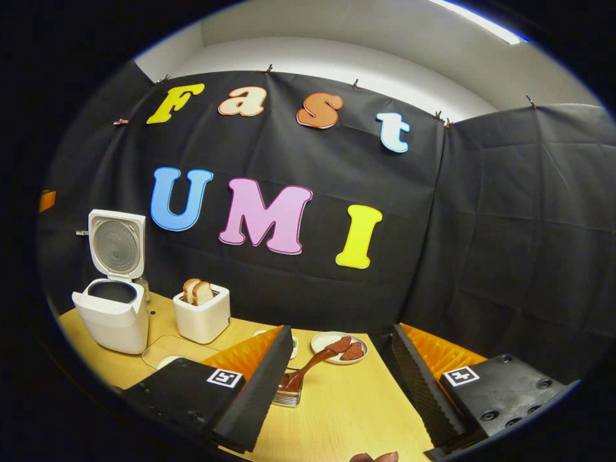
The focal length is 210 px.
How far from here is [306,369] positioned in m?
0.36

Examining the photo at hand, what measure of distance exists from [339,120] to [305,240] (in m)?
0.70

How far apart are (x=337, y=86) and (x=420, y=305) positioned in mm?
1433

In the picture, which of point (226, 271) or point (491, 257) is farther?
point (226, 271)

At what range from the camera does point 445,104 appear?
1.13 m

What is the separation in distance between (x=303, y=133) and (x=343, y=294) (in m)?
0.86

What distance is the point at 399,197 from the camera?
35.76 inches

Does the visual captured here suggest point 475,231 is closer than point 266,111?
Yes

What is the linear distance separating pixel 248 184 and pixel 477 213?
3.289 ft

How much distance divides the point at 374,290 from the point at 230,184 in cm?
84.3

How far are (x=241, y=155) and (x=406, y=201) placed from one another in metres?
0.82

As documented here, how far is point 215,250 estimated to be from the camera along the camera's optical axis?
2.751 ft

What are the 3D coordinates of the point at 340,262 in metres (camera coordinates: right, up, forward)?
(0.138, -0.152, 0.872)

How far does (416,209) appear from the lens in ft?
3.00

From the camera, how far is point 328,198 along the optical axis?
2.859 ft

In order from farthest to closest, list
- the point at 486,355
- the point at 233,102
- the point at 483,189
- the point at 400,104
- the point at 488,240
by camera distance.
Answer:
the point at 400,104, the point at 233,102, the point at 483,189, the point at 488,240, the point at 486,355

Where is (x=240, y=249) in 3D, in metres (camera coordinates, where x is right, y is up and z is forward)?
(-0.288, -0.086, 0.845)

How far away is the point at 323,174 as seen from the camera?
87.3 cm

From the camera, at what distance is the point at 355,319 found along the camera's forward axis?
87.9cm

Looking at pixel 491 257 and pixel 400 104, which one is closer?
pixel 491 257

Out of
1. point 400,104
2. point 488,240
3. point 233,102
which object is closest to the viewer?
point 488,240

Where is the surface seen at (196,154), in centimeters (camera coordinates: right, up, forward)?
(-55.8, 41.3, 82.0)

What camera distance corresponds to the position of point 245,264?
84.5 centimetres
